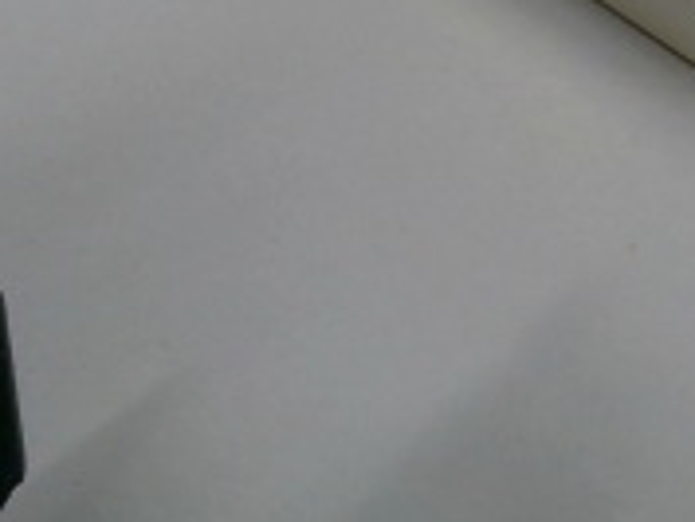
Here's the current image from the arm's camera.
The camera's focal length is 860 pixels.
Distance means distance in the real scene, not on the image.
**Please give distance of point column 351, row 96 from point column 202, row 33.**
Roughly 3.1 cm in a straight line.

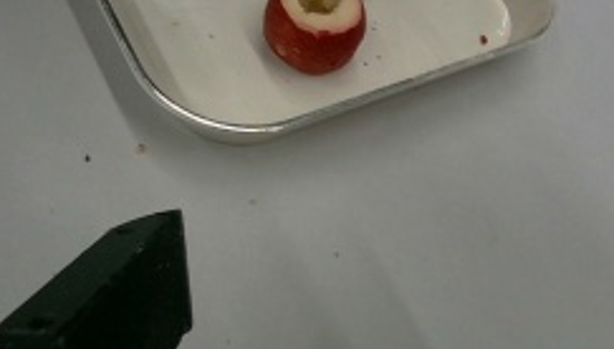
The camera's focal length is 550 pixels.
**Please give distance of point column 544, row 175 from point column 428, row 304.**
Roughly 6.6 cm in a straight line.

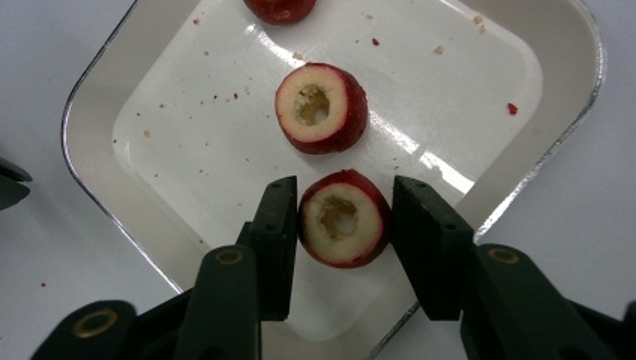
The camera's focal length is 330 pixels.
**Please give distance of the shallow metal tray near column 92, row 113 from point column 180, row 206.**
Roughly 5.6 cm in a straight line.

